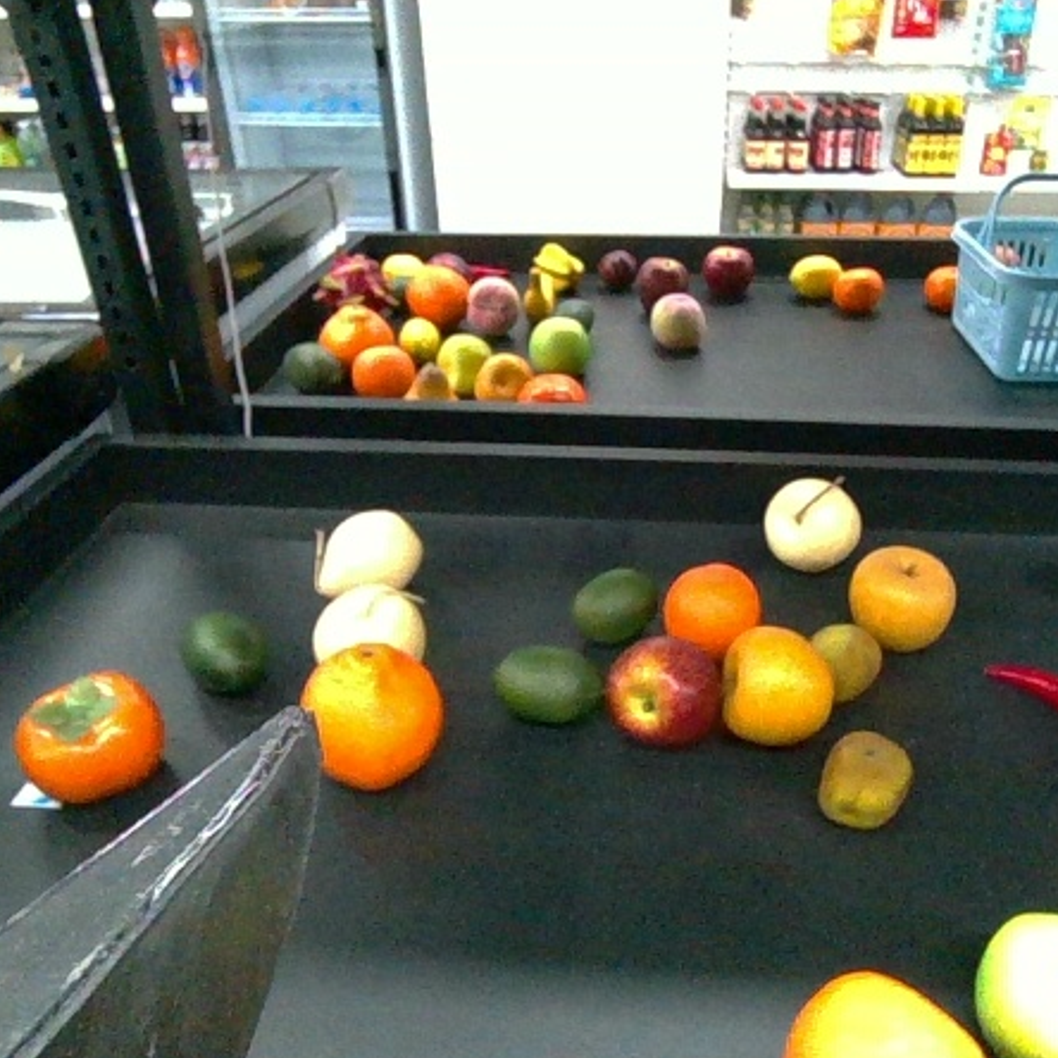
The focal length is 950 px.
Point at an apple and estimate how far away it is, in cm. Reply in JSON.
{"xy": [666, 692], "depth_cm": 67.5}
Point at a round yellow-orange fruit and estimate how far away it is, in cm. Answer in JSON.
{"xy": [778, 687], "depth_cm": 67.6}
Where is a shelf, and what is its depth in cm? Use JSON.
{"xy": [573, 906], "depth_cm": 58.4}
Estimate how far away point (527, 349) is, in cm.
149.3
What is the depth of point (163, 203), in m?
0.91
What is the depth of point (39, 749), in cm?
61.9
